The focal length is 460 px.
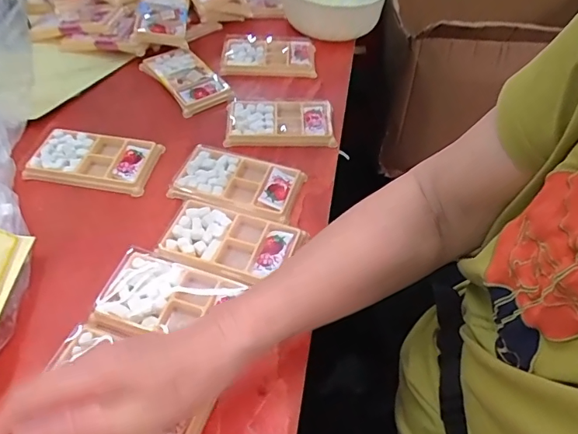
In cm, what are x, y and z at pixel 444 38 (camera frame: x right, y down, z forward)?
(27.7, -31.6, 80.7)

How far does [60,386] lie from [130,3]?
639 millimetres

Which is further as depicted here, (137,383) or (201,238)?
(201,238)

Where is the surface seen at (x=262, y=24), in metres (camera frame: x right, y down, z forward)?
(-0.042, -0.315, 0.755)

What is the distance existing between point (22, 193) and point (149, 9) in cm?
33.5

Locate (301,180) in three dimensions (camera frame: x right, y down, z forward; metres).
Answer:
(0.015, -0.042, 0.522)

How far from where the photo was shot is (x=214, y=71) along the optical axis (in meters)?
0.666

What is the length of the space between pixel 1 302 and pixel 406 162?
0.831 metres

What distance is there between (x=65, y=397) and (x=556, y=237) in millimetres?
281

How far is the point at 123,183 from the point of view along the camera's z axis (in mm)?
515

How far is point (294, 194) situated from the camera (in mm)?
504

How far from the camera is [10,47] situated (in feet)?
1.750

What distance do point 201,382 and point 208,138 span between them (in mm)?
371

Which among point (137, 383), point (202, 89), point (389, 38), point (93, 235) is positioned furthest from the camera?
point (389, 38)

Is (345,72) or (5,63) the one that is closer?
(5,63)

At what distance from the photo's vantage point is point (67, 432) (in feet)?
0.818

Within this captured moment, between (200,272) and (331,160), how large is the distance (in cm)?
21.9

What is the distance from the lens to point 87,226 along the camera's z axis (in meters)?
0.489

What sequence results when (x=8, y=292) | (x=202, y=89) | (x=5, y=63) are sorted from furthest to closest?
(x=202, y=89)
(x=5, y=63)
(x=8, y=292)

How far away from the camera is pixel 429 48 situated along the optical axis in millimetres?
830

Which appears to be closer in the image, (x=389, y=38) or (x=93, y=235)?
(x=93, y=235)

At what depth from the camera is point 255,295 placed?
0.329m

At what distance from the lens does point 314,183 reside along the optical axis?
533 mm
